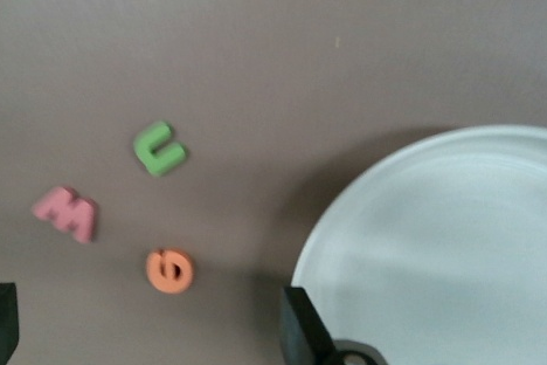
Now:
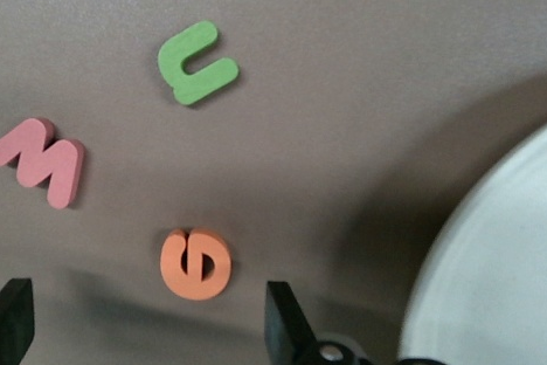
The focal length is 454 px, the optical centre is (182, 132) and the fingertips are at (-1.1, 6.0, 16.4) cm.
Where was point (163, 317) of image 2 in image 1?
[151, 306]
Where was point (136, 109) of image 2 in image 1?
[124, 177]
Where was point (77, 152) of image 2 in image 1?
[90, 206]
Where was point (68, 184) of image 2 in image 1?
[86, 226]
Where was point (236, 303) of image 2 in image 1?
[198, 293]
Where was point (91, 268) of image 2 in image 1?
[104, 278]
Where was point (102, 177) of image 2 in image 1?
[107, 220]
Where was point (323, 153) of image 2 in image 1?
[242, 198]
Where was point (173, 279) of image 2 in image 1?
[156, 280]
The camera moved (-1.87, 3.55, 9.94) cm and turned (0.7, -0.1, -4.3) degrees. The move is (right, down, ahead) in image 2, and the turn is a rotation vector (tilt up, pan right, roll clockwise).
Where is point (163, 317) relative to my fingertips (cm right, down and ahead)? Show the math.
Match in image 1: (151, 306)
Lens distortion: small
Without the rotation = (151, 306) rotated by (-0.7, 0.1, 4.3) degrees = (138, 310)
Shift in x = 138 − 163 = -25 px
Pixels from centre = 138 − 182 = -44 px
Depth = (focal length × move right − pixels from centre × move ahead) ÷ shift = (454 × (-1.87) − (-44) × 9.94) ÷ (-25) = (-848.98 − (-437.36)) ÷ (-25) = -411.62 ÷ (-25) = 16.5 cm
Right of the camera = (x − centre x) × depth ÷ focal length = (163 − 182) × 16.5 ÷ 454 = -0.7 cm
Down from the camera = (y − centre y) × depth ÷ focal length = (317 − 132) × 16.5 ÷ 454 = 6.7 cm
From the fingertips = (right, down, depth) − fingertips = (-0.7, 6.7, 16.5) − (-1.1, 6.0, 16.4) = (0.4, 0.7, 0.1) cm
Between the fingers? yes
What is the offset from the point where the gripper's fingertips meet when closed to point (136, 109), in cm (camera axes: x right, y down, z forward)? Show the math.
Match in image 1: (124, 177)
Lens distortion: small
Without the rotation = (124, 177) rotated by (-0.7, 0.1, 4.3) degrees = (121, 178)
Shift in y = 178 − 109 = 69 px
Pixels from centre = 178 − 132 = 46 px
Depth = (focal length × move down − pixels from centre × move ahead) ÷ shift = (454 × 3.55 − 46 × 9.94) ÷ 69 = (1611.7 − 457.24) ÷ 69 = 1154.46 ÷ 69 = 16.7 cm
Right of the camera = (x − centre x) × depth ÷ focal length = (136 − 182) × 16.7 ÷ 454 = -1.7 cm
Down from the camera = (y − centre y) × depth ÷ focal length = (109 − 132) × 16.7 ÷ 454 = -0.8 cm
From the fingertips = (right, down, depth) − fingertips = (-1.7, -0.8, 16.7) − (-1.1, 6.0, 16.4) = (-0.6, -6.8, 0.3) cm
Between the fingers? no
